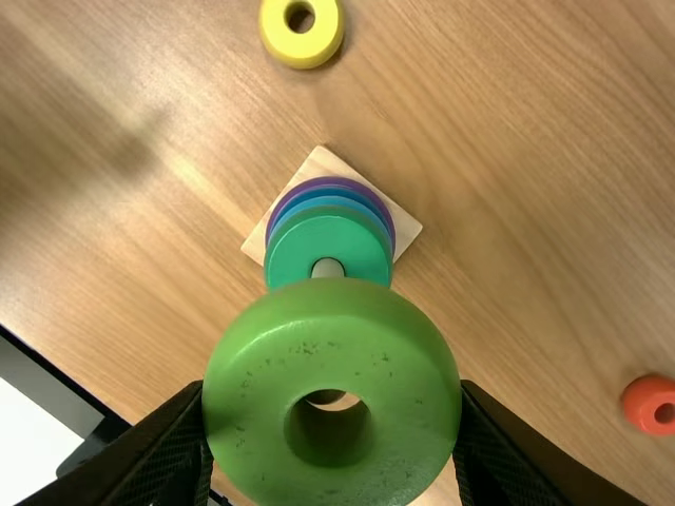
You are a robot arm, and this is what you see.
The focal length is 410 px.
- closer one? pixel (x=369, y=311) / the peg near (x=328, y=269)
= pixel (x=369, y=311)
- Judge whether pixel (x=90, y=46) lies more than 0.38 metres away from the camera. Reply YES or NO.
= NO.
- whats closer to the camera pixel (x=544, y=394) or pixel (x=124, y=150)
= pixel (x=124, y=150)
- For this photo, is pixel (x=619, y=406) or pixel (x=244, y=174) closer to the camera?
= pixel (x=244, y=174)
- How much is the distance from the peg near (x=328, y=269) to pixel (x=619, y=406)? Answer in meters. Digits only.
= 0.285
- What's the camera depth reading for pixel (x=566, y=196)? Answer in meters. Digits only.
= 0.270
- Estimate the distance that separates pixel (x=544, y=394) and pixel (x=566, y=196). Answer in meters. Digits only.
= 0.151
